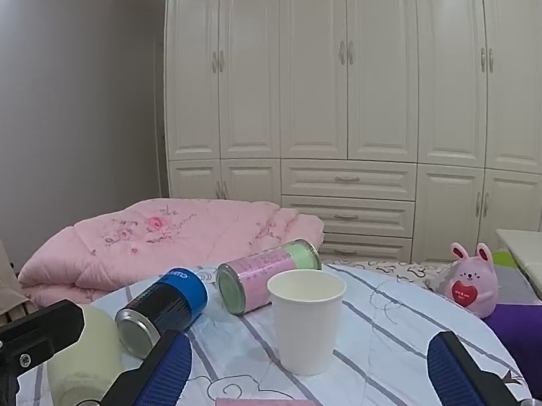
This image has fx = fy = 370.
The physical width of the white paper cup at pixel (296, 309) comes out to 5.7 cm.
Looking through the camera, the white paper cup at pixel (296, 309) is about 30.8 cm away.
